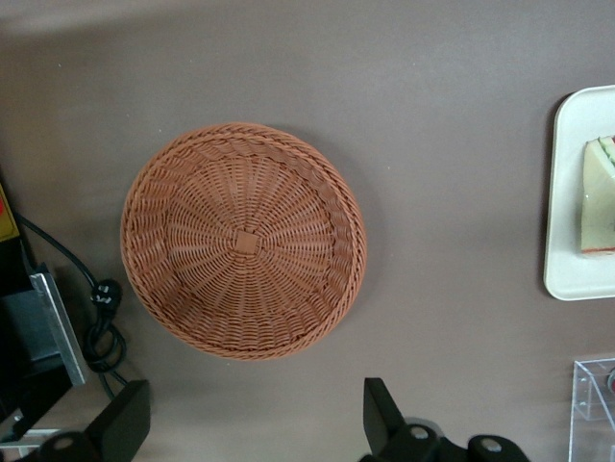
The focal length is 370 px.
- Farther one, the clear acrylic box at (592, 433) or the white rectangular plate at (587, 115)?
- The clear acrylic box.
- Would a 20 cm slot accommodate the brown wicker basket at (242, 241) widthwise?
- No.
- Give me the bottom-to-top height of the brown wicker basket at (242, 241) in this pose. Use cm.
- 5.8 cm.
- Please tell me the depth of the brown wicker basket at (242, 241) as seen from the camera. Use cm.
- 47.5 cm.
